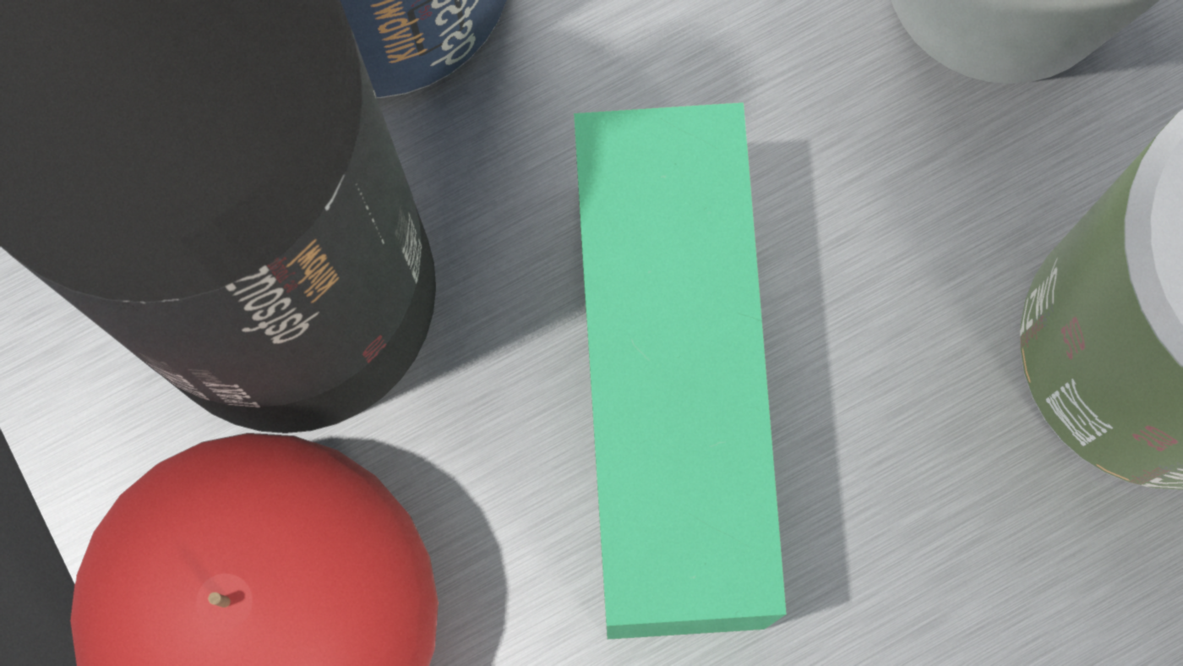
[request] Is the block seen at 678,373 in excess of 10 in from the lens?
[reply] Yes
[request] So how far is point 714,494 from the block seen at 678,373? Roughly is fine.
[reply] Around 1 in
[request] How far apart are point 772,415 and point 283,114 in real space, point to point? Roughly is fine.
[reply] Around 8 in
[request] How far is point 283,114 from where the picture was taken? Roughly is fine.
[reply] Around 12 in
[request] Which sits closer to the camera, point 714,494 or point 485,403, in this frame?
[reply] Point 714,494
